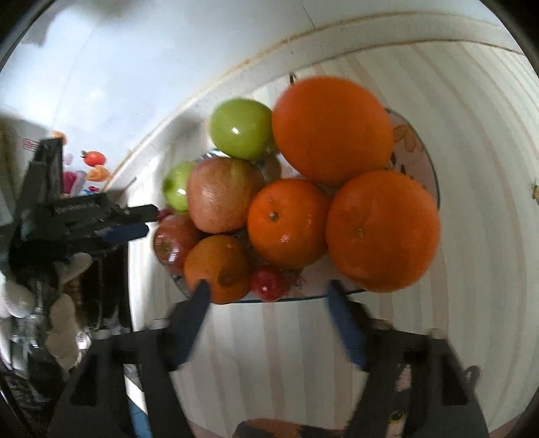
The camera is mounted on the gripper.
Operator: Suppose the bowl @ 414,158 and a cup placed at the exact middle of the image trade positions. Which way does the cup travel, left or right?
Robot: right
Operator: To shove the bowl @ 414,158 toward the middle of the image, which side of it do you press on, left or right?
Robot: right
